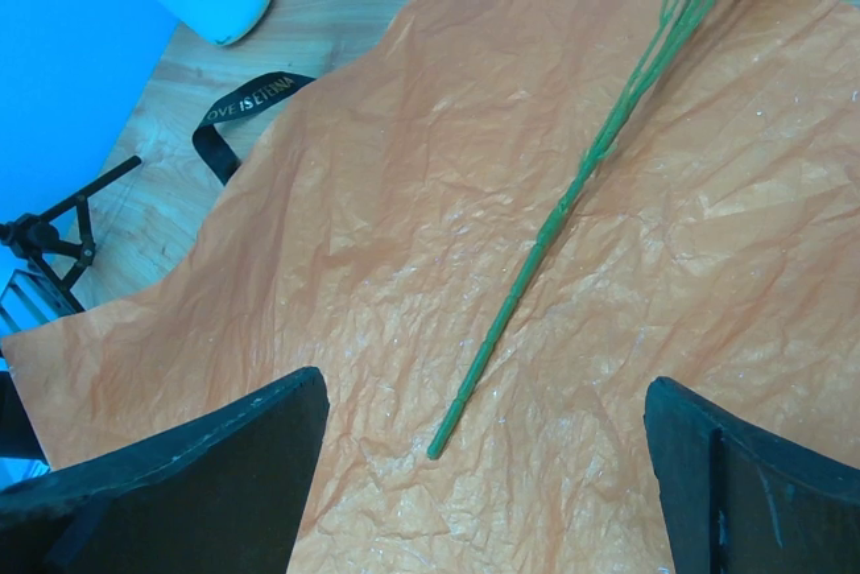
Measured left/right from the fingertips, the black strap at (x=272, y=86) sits 0.184 m to the left.
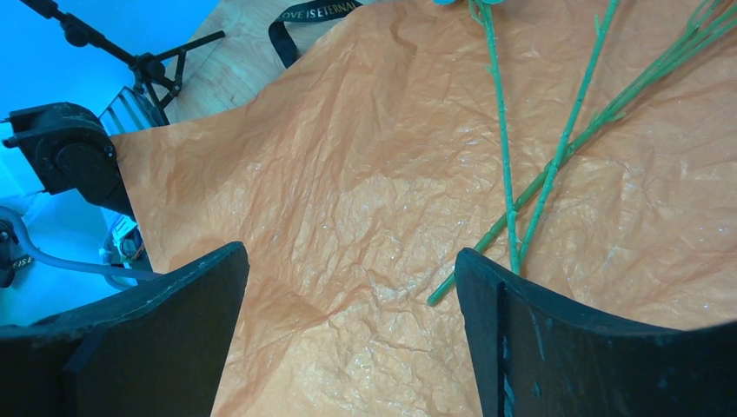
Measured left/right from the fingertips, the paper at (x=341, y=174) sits 0.015 m to the left.
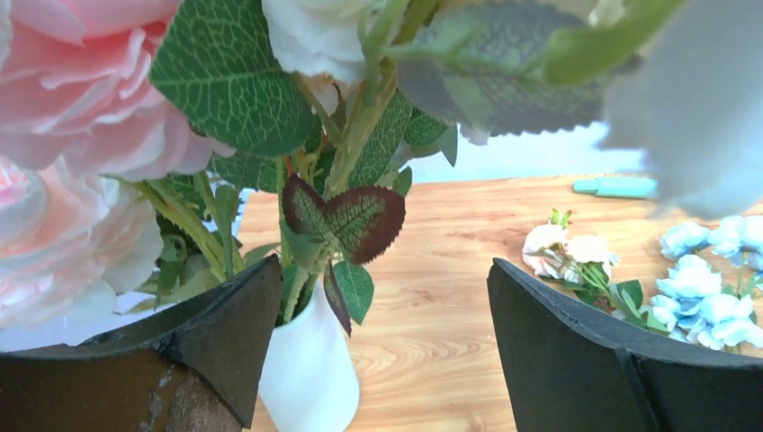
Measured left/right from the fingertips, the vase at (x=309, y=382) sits 0.065 m to the left.
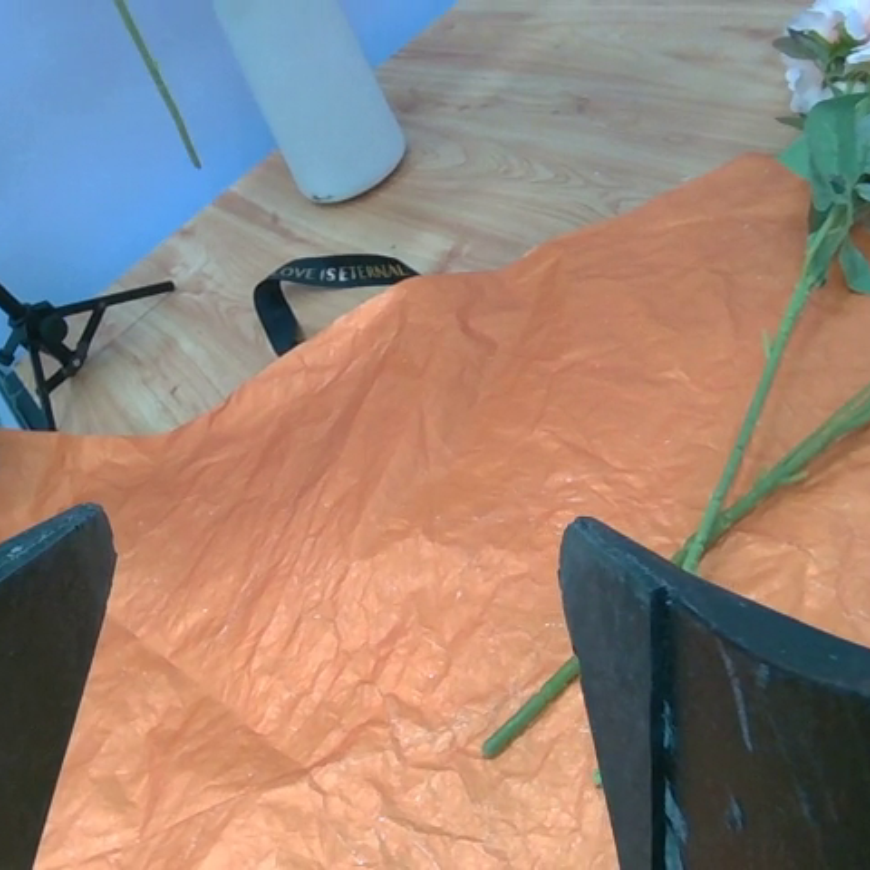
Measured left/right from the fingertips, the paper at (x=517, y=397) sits 0.090 m to the right.
